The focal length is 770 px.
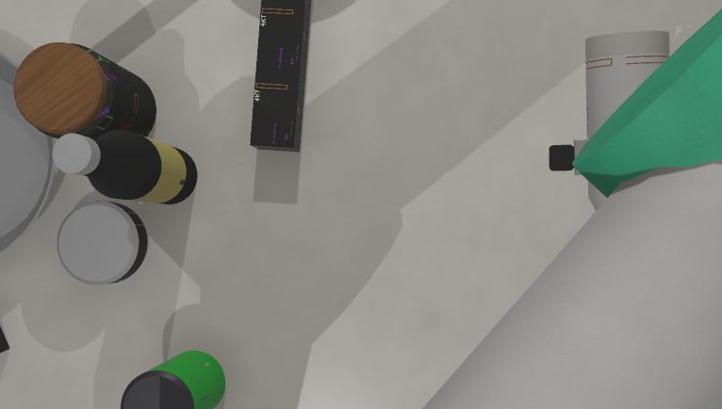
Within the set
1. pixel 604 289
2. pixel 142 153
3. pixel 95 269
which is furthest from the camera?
pixel 95 269

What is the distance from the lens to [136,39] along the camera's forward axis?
80.8cm

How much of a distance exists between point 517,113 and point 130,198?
38.6 cm

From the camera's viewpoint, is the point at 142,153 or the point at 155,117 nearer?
the point at 142,153

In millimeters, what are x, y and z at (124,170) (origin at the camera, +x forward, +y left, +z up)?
(630, 194, 28)

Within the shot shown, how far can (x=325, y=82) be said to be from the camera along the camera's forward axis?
2.600 feet

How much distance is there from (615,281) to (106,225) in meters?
0.627

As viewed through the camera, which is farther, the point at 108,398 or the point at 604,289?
the point at 108,398

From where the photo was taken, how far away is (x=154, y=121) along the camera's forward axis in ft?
2.607

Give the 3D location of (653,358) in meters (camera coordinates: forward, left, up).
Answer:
(0.220, -0.083, -0.044)

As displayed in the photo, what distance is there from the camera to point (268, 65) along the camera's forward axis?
0.755 meters

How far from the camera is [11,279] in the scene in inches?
31.79

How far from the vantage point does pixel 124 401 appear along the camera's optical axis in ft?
2.201

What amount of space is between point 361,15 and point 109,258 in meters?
0.355

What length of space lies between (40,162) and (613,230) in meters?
0.697

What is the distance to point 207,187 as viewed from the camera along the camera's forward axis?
0.797m

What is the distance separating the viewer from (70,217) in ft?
2.525
